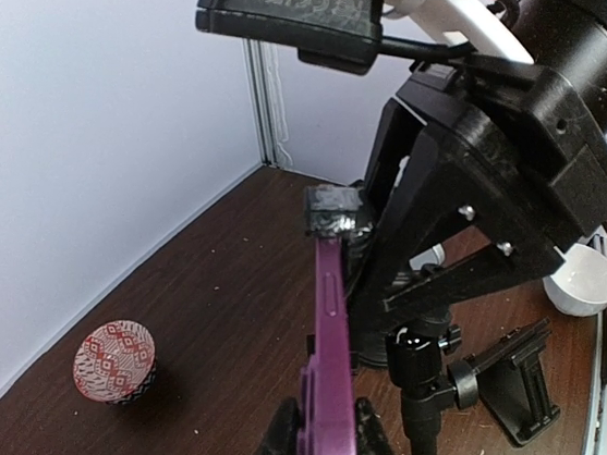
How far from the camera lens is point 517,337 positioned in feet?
1.093

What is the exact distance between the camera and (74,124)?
45.7 cm

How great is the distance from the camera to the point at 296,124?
0.789 meters

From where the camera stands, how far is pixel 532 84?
0.221 ft

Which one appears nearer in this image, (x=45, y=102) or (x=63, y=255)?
(x=45, y=102)

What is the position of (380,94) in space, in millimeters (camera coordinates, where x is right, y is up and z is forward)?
(141, 246, 635)

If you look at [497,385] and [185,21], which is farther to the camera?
[185,21]

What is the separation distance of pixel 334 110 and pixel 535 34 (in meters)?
0.652

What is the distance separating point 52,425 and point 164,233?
15.65 inches

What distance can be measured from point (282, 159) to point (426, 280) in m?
0.761

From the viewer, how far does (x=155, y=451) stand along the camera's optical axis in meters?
0.347

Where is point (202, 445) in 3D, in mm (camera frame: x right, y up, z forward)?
(-116, -245, 353)

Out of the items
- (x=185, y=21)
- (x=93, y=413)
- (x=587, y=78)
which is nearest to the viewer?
(x=587, y=78)

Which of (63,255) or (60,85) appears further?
(63,255)

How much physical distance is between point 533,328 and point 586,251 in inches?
8.00

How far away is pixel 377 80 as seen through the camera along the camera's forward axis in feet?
2.043

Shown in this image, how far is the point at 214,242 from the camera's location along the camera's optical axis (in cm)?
62.8

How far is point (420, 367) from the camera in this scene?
0.163m

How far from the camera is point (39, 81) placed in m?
0.388

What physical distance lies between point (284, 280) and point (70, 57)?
0.462 m

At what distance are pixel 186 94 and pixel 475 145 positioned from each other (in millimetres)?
635

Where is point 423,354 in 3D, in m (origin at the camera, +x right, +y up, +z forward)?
(0.057, -0.061, 0.161)

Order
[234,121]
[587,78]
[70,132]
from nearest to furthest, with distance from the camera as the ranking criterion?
1. [587,78]
2. [70,132]
3. [234,121]
